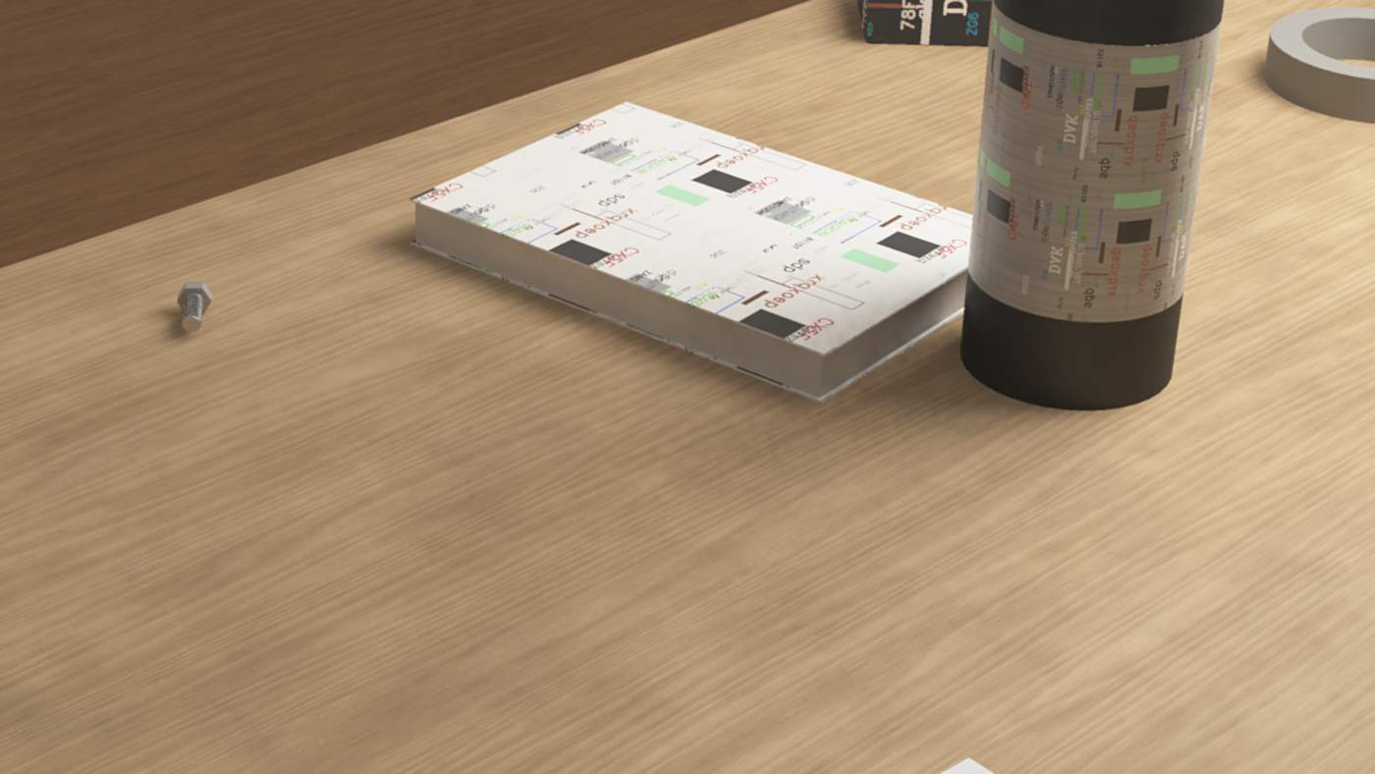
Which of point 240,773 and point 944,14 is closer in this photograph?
point 240,773

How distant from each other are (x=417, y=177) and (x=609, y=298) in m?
0.17

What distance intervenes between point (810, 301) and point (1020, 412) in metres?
0.10

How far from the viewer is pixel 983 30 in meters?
1.37

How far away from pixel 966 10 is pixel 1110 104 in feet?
1.38

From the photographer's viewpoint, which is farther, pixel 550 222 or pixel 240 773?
pixel 550 222

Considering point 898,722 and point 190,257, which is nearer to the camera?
point 898,722

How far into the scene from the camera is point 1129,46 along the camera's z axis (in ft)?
3.10

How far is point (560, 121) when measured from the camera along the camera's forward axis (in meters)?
1.26

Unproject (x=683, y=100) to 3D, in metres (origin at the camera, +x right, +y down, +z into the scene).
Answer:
(-0.002, -0.146, 1.294)

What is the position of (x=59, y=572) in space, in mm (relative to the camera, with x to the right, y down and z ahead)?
(-220, 65, 889)

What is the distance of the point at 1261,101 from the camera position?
1319 mm

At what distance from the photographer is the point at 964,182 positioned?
3.986ft

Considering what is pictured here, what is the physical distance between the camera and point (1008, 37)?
0.97 meters

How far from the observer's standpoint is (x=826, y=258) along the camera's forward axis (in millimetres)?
1083

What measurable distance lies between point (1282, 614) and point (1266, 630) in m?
0.01

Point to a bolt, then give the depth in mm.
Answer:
(193, 304), 1053 mm

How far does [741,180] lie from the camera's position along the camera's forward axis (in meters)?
1.15
